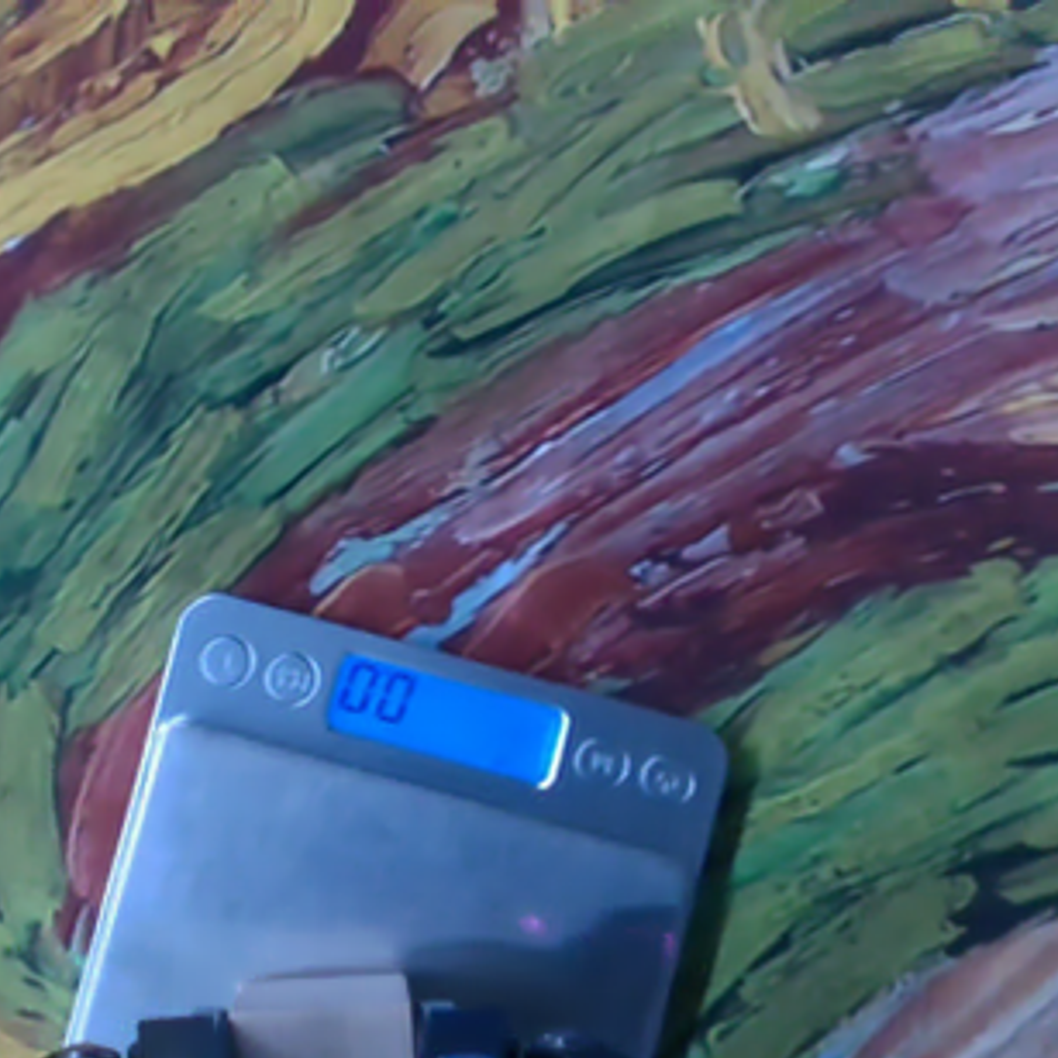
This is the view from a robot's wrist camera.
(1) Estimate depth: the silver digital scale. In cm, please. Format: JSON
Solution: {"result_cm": 28.6}
